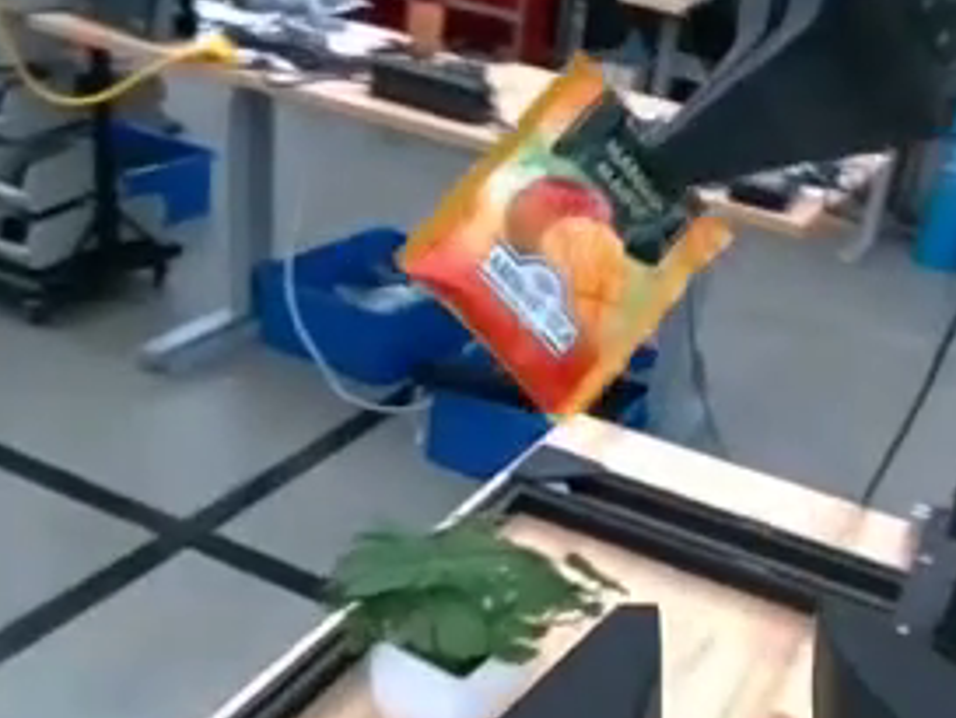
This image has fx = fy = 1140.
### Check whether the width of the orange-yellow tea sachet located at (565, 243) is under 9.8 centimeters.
Yes

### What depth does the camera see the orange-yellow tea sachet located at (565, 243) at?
~29.9 centimeters

